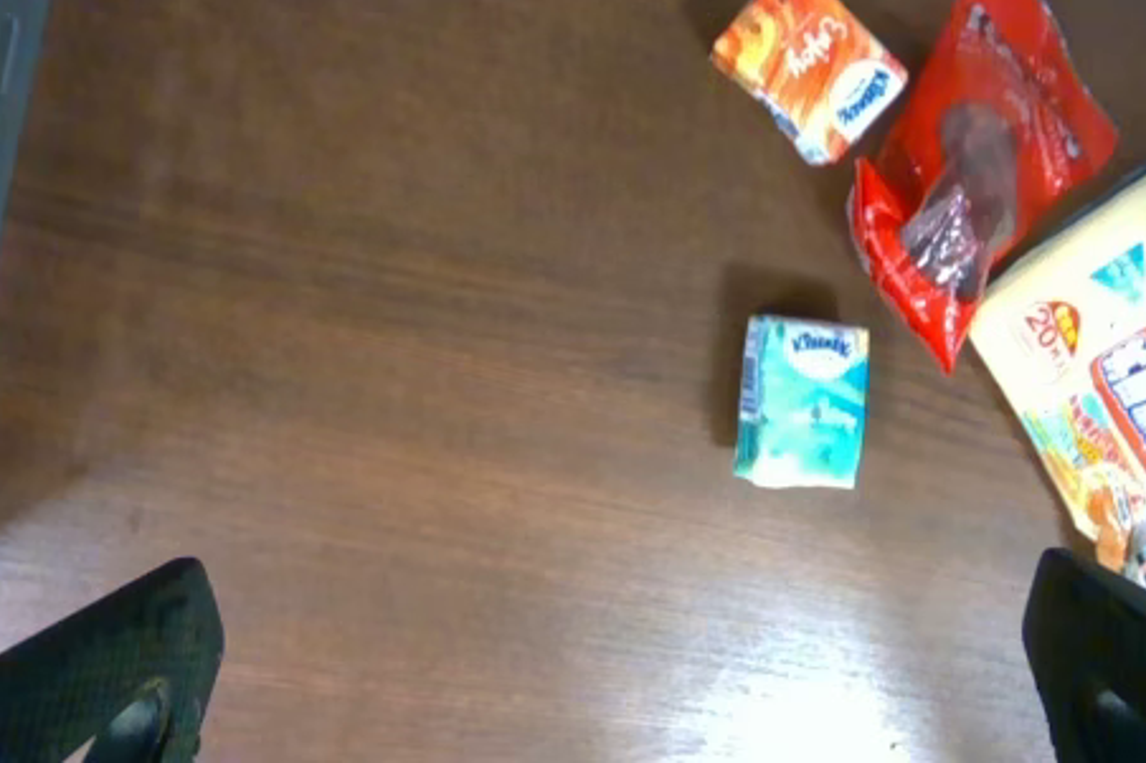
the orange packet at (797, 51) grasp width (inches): 2.8
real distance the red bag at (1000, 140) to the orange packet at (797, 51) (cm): 10.1
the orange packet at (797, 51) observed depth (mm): 351
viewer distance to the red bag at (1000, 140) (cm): 36.6
